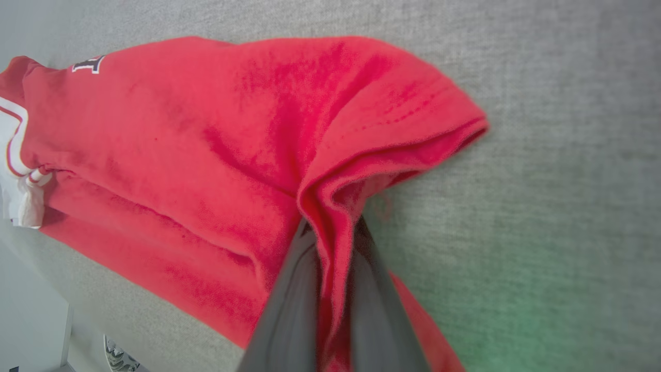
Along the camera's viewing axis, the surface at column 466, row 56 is 0.082 m out.
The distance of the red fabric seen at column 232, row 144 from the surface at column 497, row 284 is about 0.113 m.
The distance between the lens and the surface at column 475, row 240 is 0.078 m.
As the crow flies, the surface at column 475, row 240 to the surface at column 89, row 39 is 0.319 m.
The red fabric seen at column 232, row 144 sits 0.113 m from the camera.
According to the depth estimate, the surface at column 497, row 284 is 0.075 m from the camera.
